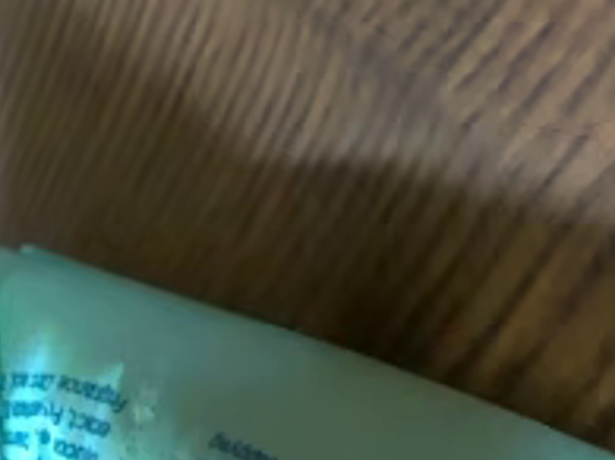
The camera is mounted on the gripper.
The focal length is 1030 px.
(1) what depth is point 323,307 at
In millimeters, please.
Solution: Around 101 mm
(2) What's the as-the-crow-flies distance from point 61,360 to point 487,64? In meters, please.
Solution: Around 0.043 m
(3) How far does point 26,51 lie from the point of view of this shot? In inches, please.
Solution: Around 4.8 in
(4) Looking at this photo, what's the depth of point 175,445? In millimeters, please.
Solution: Around 73 mm
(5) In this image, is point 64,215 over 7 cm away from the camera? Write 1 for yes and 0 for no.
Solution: 1
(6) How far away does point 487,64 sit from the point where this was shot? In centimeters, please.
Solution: Around 8.9 cm
